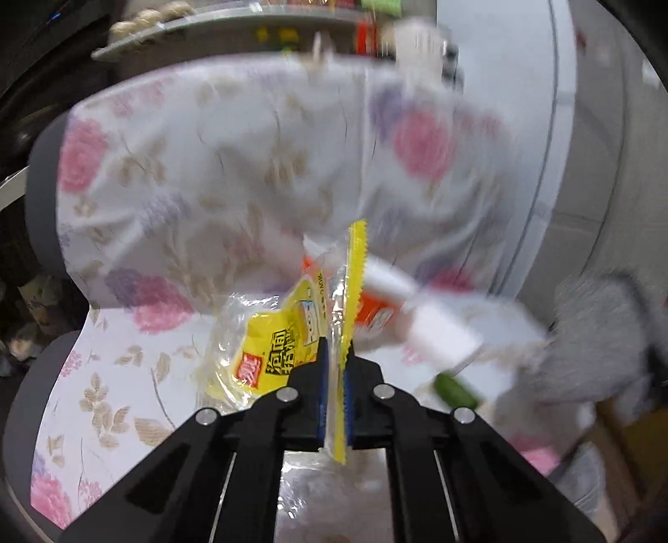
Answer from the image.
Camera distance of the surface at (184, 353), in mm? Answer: roughly 247mm
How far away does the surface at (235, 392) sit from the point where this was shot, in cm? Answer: roughly 21.1cm
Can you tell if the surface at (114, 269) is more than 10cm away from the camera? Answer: yes
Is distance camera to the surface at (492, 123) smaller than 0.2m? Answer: no
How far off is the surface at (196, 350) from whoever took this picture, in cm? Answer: roughly 25.4cm
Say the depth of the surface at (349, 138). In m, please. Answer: roughly 0.289m
